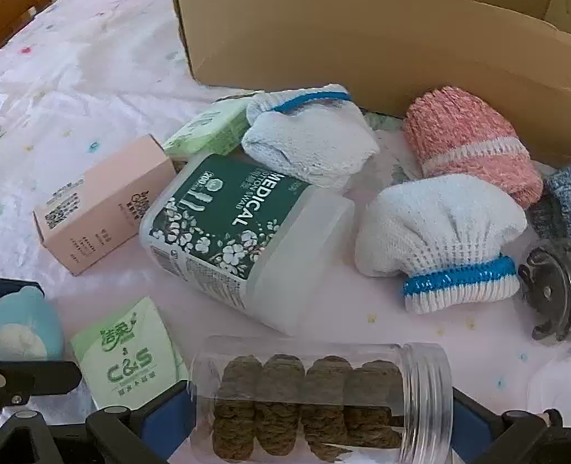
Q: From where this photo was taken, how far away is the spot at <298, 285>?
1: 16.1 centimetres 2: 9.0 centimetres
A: 1
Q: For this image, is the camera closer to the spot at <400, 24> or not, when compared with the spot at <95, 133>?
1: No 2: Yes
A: 2
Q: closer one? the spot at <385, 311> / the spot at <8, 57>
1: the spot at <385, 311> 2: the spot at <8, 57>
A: 1
